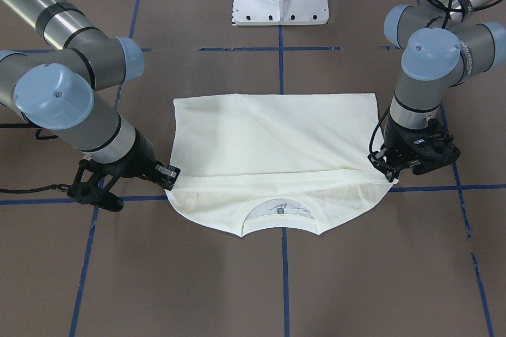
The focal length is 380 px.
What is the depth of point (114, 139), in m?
0.533
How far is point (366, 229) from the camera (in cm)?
81.1
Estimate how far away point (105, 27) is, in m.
1.004
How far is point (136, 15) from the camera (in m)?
1.021
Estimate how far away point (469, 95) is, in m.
0.967
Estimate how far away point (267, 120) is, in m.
0.882
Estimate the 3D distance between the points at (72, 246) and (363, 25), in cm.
88.2
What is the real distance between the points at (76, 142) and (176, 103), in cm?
41.5
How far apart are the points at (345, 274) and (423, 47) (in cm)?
47.7
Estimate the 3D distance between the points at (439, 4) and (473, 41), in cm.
14.6
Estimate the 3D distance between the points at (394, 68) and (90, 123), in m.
0.740
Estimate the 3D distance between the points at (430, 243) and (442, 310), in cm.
13.2
